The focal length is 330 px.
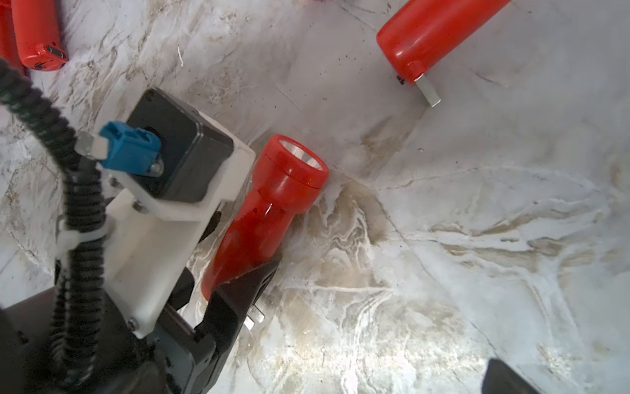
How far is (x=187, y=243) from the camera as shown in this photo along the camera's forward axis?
0.150 m

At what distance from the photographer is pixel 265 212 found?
0.687 feet

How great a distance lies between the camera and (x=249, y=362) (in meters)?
0.259

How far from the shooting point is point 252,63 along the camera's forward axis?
0.262 meters

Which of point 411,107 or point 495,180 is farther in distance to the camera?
point 411,107

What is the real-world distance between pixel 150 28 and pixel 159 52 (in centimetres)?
2.6

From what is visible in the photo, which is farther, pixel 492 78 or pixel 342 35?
pixel 342 35

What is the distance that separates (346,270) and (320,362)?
65 mm

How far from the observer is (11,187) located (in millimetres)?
402

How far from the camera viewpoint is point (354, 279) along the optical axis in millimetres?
224

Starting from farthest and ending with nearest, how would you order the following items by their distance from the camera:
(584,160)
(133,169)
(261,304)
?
(261,304) → (584,160) → (133,169)

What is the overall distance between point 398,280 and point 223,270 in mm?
115

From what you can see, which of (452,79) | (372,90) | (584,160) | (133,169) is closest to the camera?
(133,169)

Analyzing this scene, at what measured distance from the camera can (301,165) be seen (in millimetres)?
195

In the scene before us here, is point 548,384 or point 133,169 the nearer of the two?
point 133,169

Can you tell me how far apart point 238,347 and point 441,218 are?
182 millimetres

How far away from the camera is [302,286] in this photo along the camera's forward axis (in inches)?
9.47

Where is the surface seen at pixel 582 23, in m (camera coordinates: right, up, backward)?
(0.145, 0.088, -0.173)

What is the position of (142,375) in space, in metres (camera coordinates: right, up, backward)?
(-0.045, -0.044, -0.088)

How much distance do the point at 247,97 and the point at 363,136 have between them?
102mm

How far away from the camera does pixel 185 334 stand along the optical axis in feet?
0.503

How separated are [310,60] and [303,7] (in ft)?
0.127

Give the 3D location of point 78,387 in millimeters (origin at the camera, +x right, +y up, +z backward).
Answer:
(-92, -69, -131)
